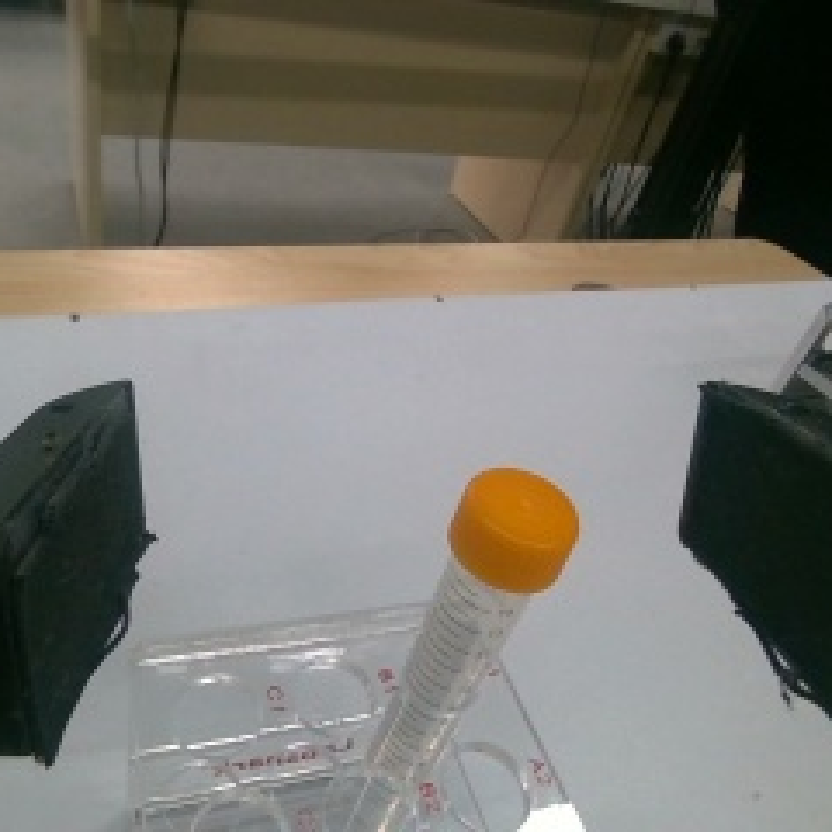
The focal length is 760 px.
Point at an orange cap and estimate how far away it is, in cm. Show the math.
Pixel: (518, 521)
Endpoints: (459, 503), (568, 557)
Size in pixels = sqrt((568 - 459)^2 + (557 - 503)^2) = 122 px
True size: about 2.0 cm
Distance = focal length * true size / size in pixels = 760 * 2.0 / 122 = 12.5 cm
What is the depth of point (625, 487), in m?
0.333
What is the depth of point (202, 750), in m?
0.139
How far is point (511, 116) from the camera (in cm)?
163.5
